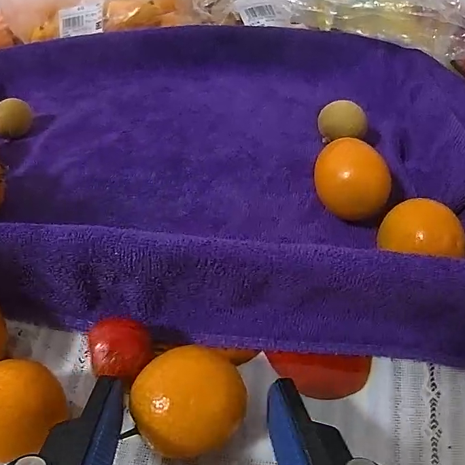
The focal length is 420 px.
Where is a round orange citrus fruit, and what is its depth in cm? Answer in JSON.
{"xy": [187, 400], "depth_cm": 10.7}
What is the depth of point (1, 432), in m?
0.11
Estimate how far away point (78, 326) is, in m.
0.15
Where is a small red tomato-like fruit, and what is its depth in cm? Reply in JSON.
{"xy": [119, 348], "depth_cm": 12.4}
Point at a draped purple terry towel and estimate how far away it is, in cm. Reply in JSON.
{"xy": [185, 158], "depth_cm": 20.3}
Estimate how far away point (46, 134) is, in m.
0.24
